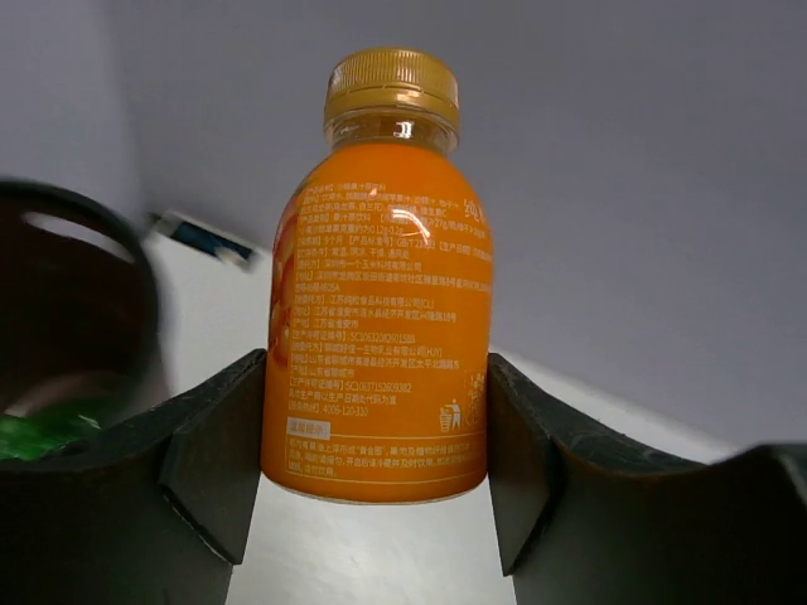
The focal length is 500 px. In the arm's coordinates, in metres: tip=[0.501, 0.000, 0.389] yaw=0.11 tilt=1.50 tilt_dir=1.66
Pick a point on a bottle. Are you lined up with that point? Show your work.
Bottle: at (382, 270)
Going straight down, the gripper lands at: (376, 362)
Gap right in the image ≈ -0.010 m
Gap up in the image ≈ -0.004 m
Image right, in the arm's axes = (cos(yaw), sin(yaw)) = (cos(0.11), sin(0.11)) = (0.994, 0.110)
Image up, in the arm's axes = (-sin(yaw), cos(yaw)) = (-0.110, 0.994)
Move = gap right × image right + gap up × image up = -0.010 × (0.994, 0.110) + (-0.004) × (-0.110, 0.994) = (-0.010, -0.005) m
Target = tip + move = (0.501, 0.000) + (-0.010, -0.005) = (0.491, -0.005) m
Distance to move = √((-0.010)² + (-0.005)²) = 0.011 m
Lined up (within 0.02 m)? 0.011 < 0.02, so yes
